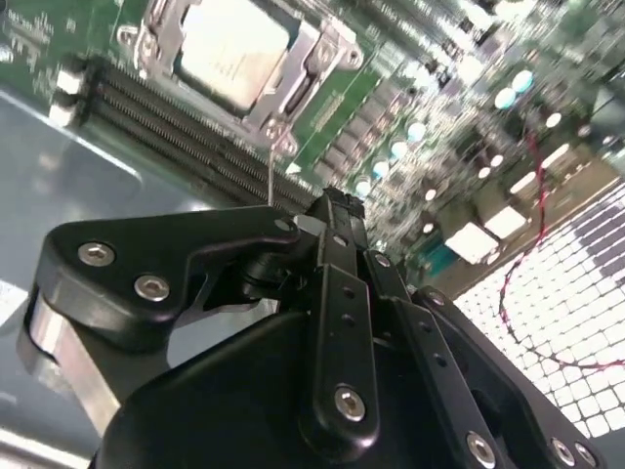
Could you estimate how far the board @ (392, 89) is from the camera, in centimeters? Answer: Close to 17.9 centimeters.
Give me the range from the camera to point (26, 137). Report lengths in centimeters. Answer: Close to 19.6 centimeters.
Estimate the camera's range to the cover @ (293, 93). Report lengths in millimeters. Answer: I'd estimate 187 millimeters.
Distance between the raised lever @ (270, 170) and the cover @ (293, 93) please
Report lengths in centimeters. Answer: I get 4.7 centimeters.
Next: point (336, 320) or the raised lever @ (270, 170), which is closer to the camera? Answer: Closer: point (336, 320)
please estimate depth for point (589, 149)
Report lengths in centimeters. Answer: About 17.9 centimeters from the camera.
